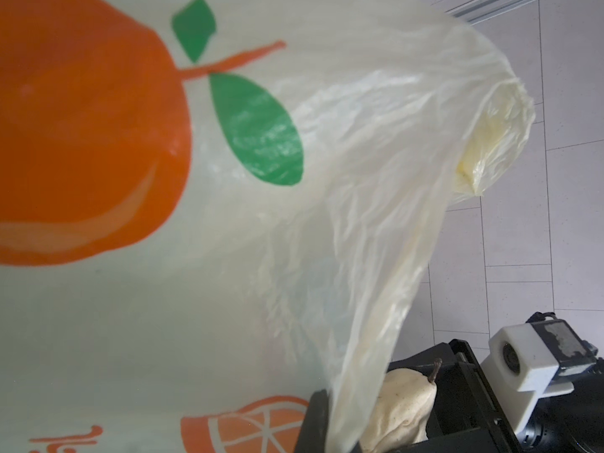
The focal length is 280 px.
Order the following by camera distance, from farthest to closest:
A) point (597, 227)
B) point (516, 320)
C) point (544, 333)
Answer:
point (516, 320)
point (597, 227)
point (544, 333)

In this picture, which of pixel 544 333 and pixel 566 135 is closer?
pixel 544 333

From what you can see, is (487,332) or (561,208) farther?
(487,332)

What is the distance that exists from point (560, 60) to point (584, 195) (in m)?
0.268

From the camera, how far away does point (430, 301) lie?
746 millimetres

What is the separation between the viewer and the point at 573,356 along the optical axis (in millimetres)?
175

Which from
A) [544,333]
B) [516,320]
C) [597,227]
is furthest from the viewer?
[516,320]

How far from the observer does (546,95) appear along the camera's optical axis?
0.569 meters

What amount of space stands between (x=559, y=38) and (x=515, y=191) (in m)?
0.298

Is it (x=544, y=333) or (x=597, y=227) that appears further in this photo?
(x=597, y=227)

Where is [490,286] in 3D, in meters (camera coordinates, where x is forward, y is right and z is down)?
(0.662, 0.474, 0.141)

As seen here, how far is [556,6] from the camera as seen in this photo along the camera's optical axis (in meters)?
0.544

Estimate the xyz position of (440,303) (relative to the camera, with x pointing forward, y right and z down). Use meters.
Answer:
(0.733, 0.379, 0.198)

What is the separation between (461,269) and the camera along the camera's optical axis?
693 mm

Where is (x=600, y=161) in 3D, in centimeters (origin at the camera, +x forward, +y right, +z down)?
(53.3, 61.9, -12.6)

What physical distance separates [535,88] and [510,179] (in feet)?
0.601

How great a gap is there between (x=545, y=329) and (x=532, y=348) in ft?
0.054

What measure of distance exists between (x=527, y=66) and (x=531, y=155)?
0.180 meters

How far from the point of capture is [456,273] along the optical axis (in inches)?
27.57

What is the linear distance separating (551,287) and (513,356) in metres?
0.578

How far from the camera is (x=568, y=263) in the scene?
0.574 meters

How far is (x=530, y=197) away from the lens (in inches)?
23.57

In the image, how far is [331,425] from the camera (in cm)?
7.5
